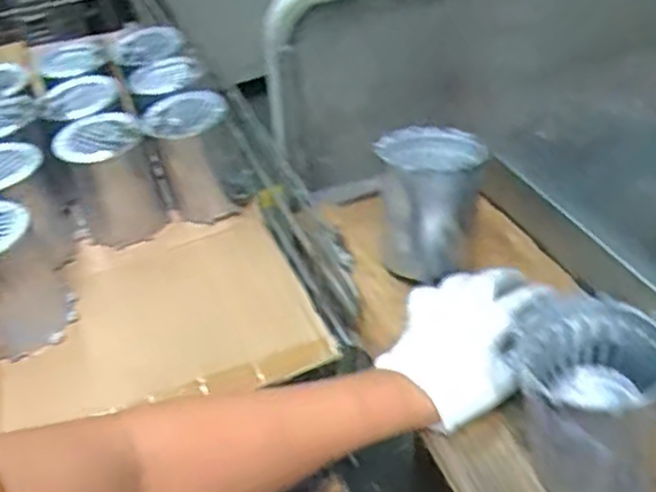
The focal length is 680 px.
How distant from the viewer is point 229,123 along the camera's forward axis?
0.703m

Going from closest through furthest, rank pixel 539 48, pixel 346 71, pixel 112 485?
pixel 112 485
pixel 346 71
pixel 539 48

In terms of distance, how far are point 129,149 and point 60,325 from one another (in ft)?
0.617

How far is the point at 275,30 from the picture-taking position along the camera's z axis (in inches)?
23.95

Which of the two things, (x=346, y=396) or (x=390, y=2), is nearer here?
(x=346, y=396)

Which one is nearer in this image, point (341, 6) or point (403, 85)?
point (341, 6)

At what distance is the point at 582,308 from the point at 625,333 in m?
0.038

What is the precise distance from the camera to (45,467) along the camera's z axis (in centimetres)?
33.8

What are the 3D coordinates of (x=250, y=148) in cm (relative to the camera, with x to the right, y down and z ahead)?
(-8.5, -10.7, 74.3)

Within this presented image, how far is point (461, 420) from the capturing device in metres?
0.509

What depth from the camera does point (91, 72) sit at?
829 millimetres

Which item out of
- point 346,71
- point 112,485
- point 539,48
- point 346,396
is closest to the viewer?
point 112,485

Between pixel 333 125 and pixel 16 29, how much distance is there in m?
0.995

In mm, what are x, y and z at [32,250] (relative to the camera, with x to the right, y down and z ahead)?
(-268, 4, 617)

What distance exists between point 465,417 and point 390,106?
0.368 m

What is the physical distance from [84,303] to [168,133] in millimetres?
191

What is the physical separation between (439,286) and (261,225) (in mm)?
244

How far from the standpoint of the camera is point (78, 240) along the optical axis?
2.481 feet

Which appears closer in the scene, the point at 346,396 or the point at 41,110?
the point at 346,396

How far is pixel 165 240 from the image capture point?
0.739 metres

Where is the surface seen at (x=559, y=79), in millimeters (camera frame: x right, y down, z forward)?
(272, -196, 799)

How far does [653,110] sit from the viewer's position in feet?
2.203

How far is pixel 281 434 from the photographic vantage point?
1.382 feet
